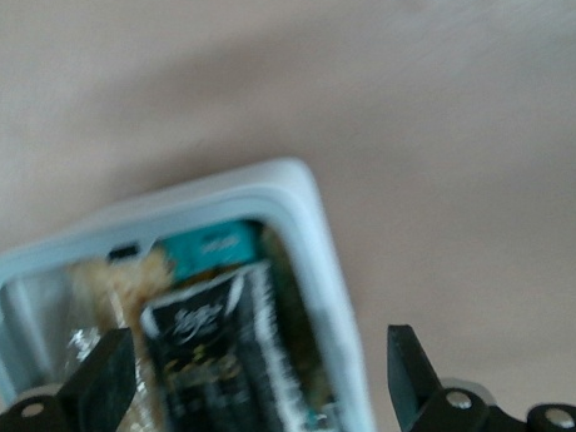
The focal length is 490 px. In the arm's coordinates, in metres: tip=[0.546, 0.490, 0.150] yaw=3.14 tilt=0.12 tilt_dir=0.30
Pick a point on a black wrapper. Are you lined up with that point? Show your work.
Black wrapper: pixel (208, 349)
Where the gripper would land: (273, 303)
Offset right in the picture ≈ -0.025 m
Offset up in the picture ≈ -0.016 m
Picture right, in the arm's axes = (cos(yaw), sin(yaw)) = (cos(3.14), sin(3.14)) = (-1.000, 0.002)
Picture up, in the arm's axes = (-sin(yaw), cos(yaw)) = (-0.002, -1.000)
Move = offset right · picture right + offset up · picture up = -0.025 · (-1.000, 0.002) + (-0.016) · (-0.002, -1.000) = (0.025, 0.016) m
Goal = tip + move = (0.546, 0.490) + (0.025, 0.016) = (0.571, 0.506) m
Length of the move = √(0.025² + 0.016²) = 0.030 m
Lined up (within 0.02 m)? 0.030 ≥ 0.02, so no
